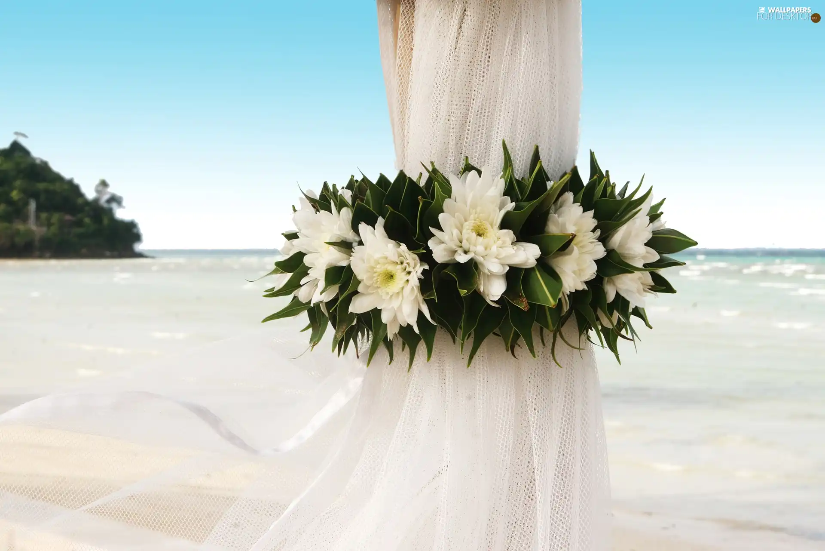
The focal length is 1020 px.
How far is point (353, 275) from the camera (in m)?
0.911
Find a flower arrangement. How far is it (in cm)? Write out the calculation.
Position in the image: (475, 260)
Edges: (270, 272), (693, 243)
Apparent size = √((693 - 270)² + (272 - 243)²) = 424 px
Physical size ≈ 37.2 cm
Distance from the camera = focal length × physical size / apparent size = 1020 × 37.2 / 424 = 89.5 cm
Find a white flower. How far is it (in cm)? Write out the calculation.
Position in the image: (481, 232)
Edges: (456, 176), (502, 291)
Apparent size = √((502 - 456)² + (291 - 176)²) = 124 px
Physical size ≈ 10.7 cm
Distance from the camera = focal length × physical size / apparent size = 1020 × 10.7 / 124 = 88.0 cm
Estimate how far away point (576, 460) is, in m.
0.938
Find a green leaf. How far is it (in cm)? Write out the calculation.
Position in the image: (436, 203)
Edges: (427, 235), (443, 176)
Apparent size = √((443 - 427)² + (235 - 176)²) = 61 px
Physical size ≈ 5.3 cm
Distance from the camera = focal length × physical size / apparent size = 1020 × 5.3 / 61 = 88.6 cm
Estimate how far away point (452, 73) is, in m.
0.952
